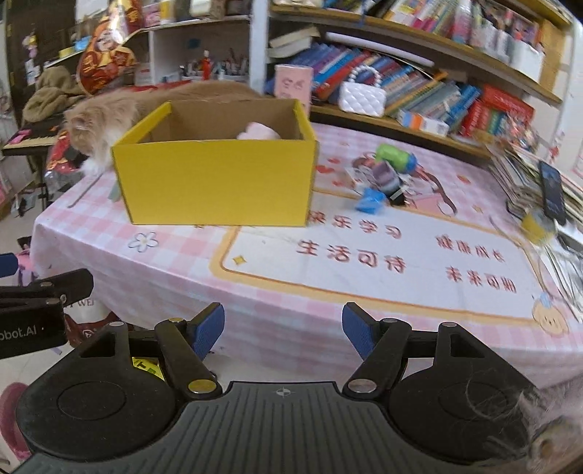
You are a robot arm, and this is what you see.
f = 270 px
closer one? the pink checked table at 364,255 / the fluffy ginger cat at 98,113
The pink checked table
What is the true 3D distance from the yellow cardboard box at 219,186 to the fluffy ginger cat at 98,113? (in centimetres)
Roughly 34.6cm
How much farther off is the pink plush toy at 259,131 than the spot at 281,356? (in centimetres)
Roughly 8.8cm
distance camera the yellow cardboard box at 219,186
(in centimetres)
Roughly 30.1cm
